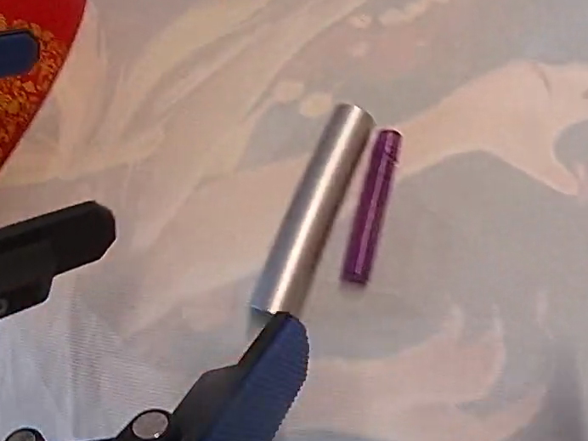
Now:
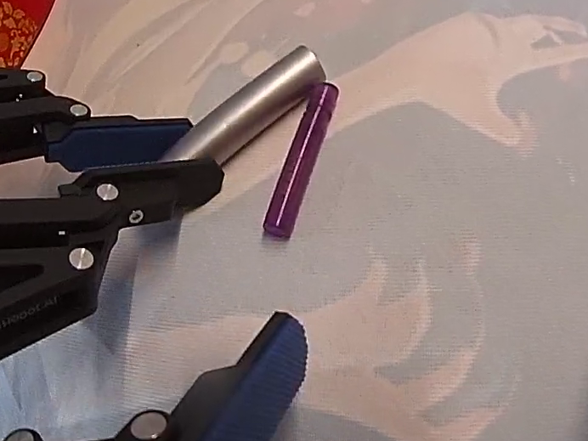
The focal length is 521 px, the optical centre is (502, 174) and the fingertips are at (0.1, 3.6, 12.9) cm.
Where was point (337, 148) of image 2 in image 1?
[406, 196]
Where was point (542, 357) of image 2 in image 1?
out of view
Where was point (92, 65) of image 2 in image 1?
[133, 96]
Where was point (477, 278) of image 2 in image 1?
[546, 322]
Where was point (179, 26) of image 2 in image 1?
[226, 59]
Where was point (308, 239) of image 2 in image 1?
[386, 285]
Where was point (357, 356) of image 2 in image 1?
[438, 393]
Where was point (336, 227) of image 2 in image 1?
[413, 274]
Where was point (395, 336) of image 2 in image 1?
[474, 375]
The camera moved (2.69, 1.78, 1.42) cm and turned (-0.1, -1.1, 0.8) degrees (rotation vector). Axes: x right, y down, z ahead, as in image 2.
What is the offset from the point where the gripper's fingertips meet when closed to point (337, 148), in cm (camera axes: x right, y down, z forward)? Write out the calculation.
Same point in image 1: (406, 196)
Lens distortion: small
With the camera's turn undone = (406, 196) rotated by (0.1, 1.1, -0.8) degrees = (417, 196)
Shift in x = 417 − 337 = 80 px
Pixels from centre = 417 − 502 = -85 px
Depth = (focal length × move right − pixels from centre × move ahead) ÷ shift = (521 × 2.69 − (-85) × 1.42) ÷ 80 = (1401.49 − (-120.7)) ÷ 80 = 1522.19 ÷ 80 = 19.0 cm
Right of the camera ≈ -6.2 cm
Down from the camera ≈ -0.9 cm
Offset = (right, down, depth) − fingertips = (-6.2, -0.9, 19.0) − (0.1, 3.6, 12.9) = (-6.3, -4.5, 6.1) cm
Between the fingers? no
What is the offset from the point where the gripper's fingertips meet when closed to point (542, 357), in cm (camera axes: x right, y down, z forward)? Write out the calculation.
Same point in image 1: out of view, so can't triangulate
Depth ≈ 14.9 cm
Right of the camera ≈ 1.2 cm
Down from the camera ≈ 5.5 cm
Offset = (right, down, depth) − fingertips = (1.2, 5.5, 14.9) − (0.1, 3.6, 12.9) = (1.1, 1.9, 2.0) cm
Between the fingers? no
